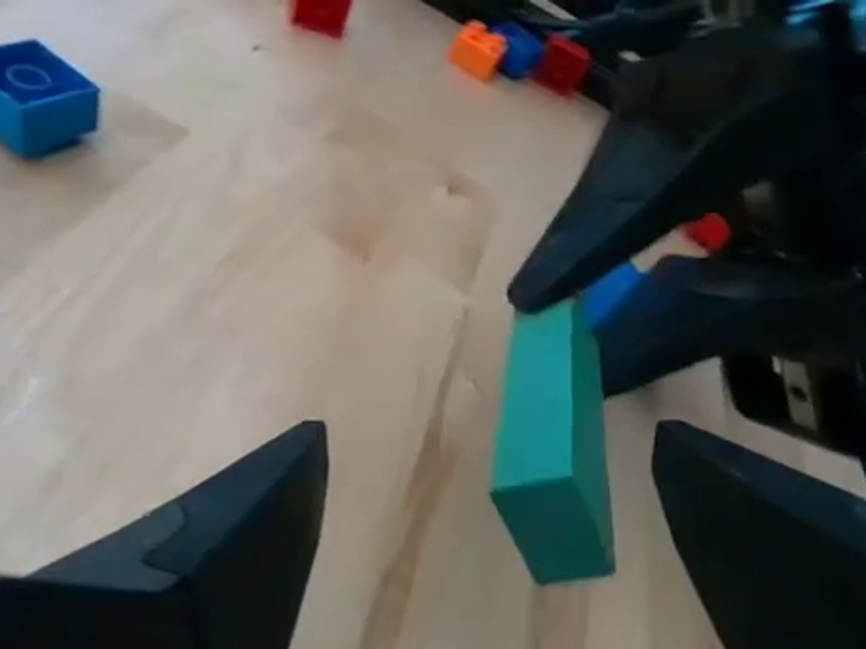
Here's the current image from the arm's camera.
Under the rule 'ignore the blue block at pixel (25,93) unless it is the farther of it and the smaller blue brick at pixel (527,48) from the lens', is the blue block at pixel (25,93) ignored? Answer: yes
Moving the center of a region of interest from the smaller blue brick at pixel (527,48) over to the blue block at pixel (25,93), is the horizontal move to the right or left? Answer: left
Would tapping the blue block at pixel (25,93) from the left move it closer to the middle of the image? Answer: yes
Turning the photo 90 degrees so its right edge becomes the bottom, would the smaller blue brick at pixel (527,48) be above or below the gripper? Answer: below
